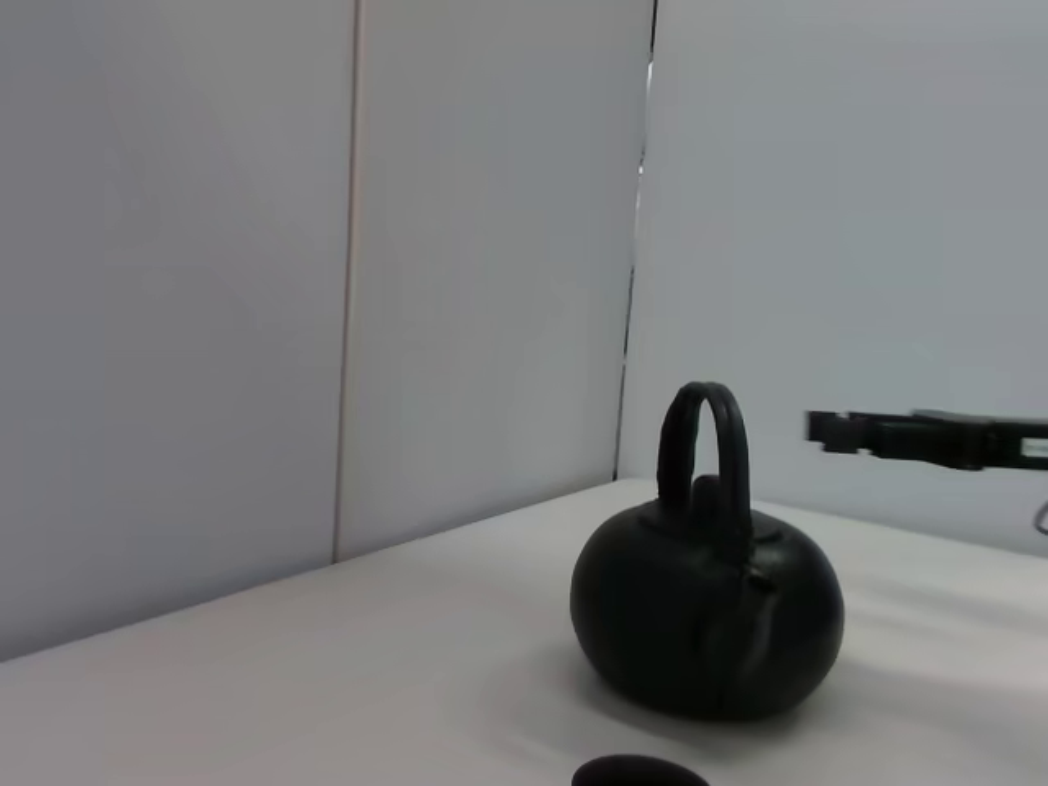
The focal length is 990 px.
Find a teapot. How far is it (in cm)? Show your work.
Position in the image: (706, 614)
Opposite edges: (578, 640), (782, 521)
Size in the image = sqrt((782 - 578)**2 + (640 - 521)**2) = 236 px
True size ~ 11.6 cm
Distance = focal length * true size / size in the image = 990 * 11.6 / 236 = 48.7 cm
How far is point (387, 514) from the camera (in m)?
0.725
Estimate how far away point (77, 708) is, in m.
0.453
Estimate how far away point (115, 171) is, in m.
0.513
